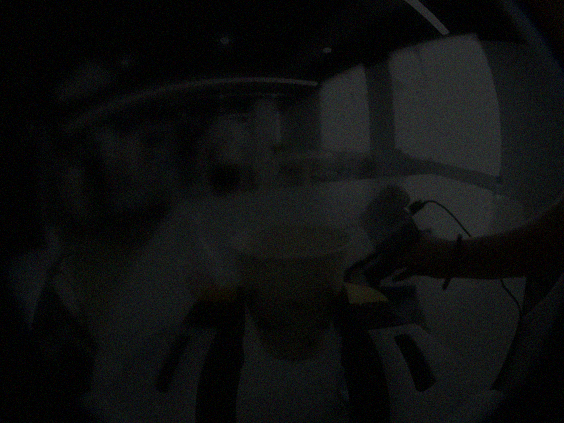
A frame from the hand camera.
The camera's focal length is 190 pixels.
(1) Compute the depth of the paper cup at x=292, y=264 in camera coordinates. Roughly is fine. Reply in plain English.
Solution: Seen from the camera, the paper cup at x=292, y=264 lies at a depth of 0.07 metres.
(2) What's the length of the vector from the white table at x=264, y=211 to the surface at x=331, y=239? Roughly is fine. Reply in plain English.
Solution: The segment joining the white table at x=264, y=211 and the surface at x=331, y=239 has a length of 0.61 metres.
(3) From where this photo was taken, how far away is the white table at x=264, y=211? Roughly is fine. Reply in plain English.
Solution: The white table at x=264, y=211 has a depth from the camera of 0.72 metres.
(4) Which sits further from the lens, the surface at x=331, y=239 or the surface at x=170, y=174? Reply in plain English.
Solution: Checking the surface at x=170, y=174 against the surface at x=331, y=239, the farther from the camera turns out to be the surface at x=170, y=174.
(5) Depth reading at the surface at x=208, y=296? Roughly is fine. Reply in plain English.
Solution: The distance between the lens and the surface at x=208, y=296 is 0.09 metres.
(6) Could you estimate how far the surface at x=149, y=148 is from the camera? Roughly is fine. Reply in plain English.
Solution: The range from the camera to the surface at x=149, y=148 is 2.43 metres.
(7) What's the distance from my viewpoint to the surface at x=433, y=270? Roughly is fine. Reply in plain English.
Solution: The distance between the lens and the surface at x=433, y=270 is 0.18 metres.
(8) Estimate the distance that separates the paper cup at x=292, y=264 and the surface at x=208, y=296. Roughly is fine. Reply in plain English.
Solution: Going straight from the paper cup at x=292, y=264 to the surface at x=208, y=296 covers 0.06 metres.
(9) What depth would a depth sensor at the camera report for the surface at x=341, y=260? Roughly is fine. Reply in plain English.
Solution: The estimated depth of the surface at x=341, y=260 from the camera is 0.08 metres.
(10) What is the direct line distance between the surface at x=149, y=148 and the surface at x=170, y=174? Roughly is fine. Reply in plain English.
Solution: The real-world distance between the surface at x=149, y=148 and the surface at x=170, y=174 is approximately 1.28 metres.
